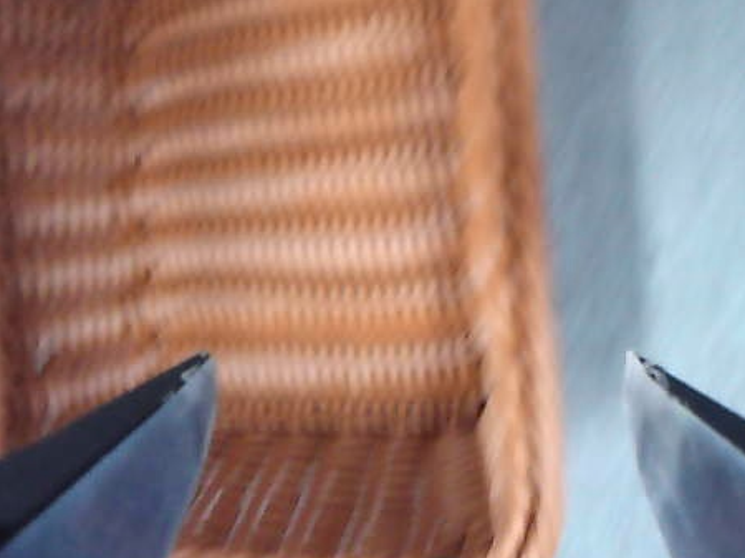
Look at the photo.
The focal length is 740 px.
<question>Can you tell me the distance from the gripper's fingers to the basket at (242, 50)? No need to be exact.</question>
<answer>Approximately 7 inches.</answer>
